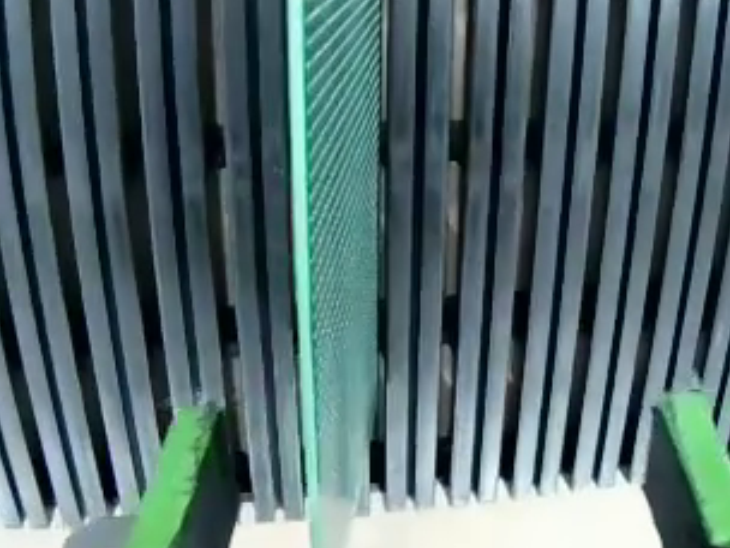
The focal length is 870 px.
please estimate depth for point <423, 537>
9.0in
What depth would a depth sensor at the camera report for point <558, 174>?
6.7in
Compute the norm of the vector from point <402, 121> to point <423, 537>.
4.7in
From the camera, how far is point <450, 114>?
6.4in
How far back from the lens is point <522, 407>?
7.7in
